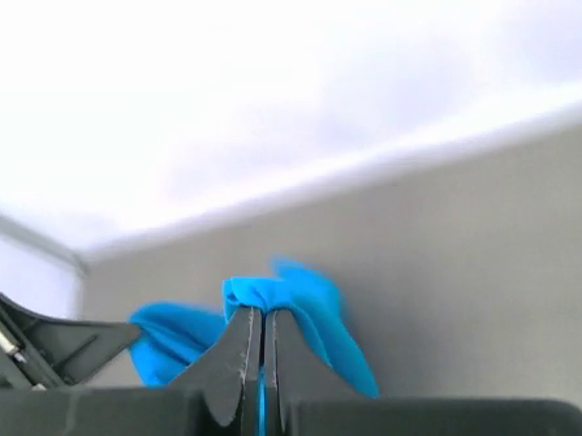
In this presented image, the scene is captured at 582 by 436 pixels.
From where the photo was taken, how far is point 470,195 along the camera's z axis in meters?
0.67

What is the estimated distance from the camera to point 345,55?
601mm

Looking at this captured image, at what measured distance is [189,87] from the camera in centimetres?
65.2

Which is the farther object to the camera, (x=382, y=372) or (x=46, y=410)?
(x=382, y=372)

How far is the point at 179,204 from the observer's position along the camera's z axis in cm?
90.0

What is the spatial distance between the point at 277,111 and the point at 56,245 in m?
0.61

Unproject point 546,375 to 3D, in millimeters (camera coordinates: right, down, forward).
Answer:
(267, 165, 531)

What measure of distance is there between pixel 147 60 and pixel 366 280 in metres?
0.39

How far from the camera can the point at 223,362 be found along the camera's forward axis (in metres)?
0.09

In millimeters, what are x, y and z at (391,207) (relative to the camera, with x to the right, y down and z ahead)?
(140, -14, 725)

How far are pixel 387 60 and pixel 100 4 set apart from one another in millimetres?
324

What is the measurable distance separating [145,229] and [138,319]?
0.58 meters

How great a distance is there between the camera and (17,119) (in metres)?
0.71

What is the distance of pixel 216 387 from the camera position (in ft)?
0.26

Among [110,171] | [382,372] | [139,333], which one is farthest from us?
[110,171]

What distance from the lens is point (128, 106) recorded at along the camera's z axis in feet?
2.24

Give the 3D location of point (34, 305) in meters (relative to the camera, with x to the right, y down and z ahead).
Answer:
(-0.502, 0.171, 0.969)

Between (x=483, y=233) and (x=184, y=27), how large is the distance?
0.43 m

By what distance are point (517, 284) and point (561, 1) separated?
0.30 metres

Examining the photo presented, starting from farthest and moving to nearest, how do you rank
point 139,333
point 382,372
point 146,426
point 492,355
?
point 382,372 → point 492,355 → point 139,333 → point 146,426

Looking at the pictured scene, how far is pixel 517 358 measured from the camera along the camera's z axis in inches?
21.74

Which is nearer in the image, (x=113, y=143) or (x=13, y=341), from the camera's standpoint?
(x=13, y=341)
